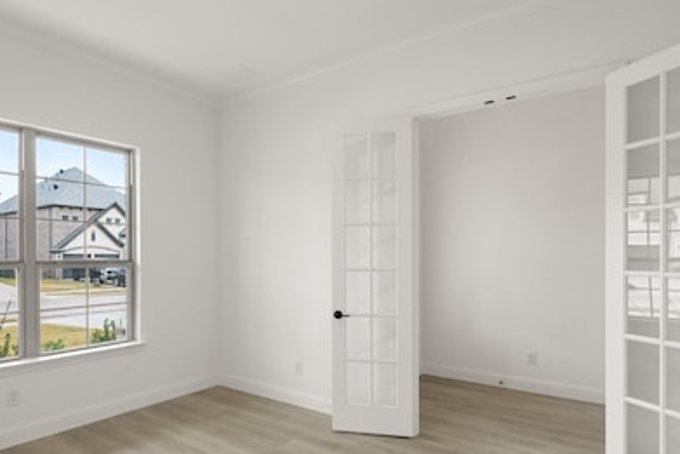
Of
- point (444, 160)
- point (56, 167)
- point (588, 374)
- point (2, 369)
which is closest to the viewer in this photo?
point (2, 369)

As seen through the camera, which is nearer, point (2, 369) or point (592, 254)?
point (2, 369)

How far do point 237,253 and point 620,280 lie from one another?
3200mm

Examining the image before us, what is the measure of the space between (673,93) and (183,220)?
3.73m

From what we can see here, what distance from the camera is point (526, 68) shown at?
3295mm

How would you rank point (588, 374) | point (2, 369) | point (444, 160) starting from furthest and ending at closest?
point (444, 160), point (588, 374), point (2, 369)

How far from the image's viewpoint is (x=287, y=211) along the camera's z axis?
4.28m

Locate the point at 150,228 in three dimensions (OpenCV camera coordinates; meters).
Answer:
(-1.79, 0.02, 4.06)

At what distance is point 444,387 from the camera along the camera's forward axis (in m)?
4.85

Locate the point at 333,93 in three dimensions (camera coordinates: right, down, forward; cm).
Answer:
(-10, -115, 411)

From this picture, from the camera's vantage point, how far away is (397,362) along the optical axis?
346cm

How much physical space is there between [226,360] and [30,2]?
347 centimetres

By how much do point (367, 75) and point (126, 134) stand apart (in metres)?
2.15

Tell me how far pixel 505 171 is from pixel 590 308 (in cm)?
160

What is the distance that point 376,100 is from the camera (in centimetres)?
388

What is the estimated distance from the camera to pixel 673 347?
96.9 inches

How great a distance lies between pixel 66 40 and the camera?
11.0ft

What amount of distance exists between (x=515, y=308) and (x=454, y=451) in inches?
86.4

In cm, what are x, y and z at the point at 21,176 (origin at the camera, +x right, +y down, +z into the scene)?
(-245, -39, 323)

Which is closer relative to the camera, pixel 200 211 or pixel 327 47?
pixel 327 47

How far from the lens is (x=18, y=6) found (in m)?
2.88

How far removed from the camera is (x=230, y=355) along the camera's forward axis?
15.0 feet

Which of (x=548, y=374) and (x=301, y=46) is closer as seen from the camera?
(x=301, y=46)
